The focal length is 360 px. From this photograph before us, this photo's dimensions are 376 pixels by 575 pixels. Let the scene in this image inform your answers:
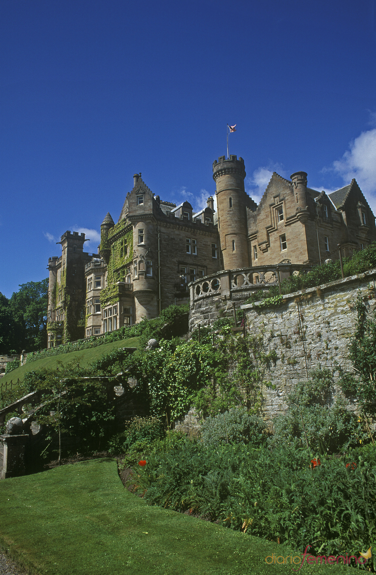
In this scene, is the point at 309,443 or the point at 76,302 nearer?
the point at 309,443

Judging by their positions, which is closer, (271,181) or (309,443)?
(309,443)

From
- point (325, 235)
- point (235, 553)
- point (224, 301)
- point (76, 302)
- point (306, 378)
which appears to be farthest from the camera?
point (76, 302)

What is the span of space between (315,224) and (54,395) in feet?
78.5

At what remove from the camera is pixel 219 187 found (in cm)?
3647

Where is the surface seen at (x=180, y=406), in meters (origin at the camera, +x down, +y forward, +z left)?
(4.41, 13.52, 0.26)

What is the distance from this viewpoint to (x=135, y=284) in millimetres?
33594

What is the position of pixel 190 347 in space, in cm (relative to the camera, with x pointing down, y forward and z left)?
(231, 1406, -8)

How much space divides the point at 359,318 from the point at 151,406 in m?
8.76

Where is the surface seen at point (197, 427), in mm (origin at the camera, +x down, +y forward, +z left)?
(4889, 12727, -328)

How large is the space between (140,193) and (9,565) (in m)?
32.7

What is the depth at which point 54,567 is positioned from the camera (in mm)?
5273

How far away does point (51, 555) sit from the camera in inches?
221

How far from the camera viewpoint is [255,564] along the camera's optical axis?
5.05 meters

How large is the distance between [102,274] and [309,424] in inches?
1560

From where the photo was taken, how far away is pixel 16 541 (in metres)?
6.19

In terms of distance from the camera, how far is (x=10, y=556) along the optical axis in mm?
5730

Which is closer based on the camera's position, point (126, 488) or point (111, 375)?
point (126, 488)

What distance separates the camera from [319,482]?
18.9 ft

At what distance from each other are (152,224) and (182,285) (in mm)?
6603

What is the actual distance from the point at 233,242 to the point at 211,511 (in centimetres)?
3028

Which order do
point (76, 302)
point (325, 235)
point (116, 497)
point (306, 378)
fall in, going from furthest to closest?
1. point (76, 302)
2. point (325, 235)
3. point (306, 378)
4. point (116, 497)

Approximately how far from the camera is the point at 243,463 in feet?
24.1
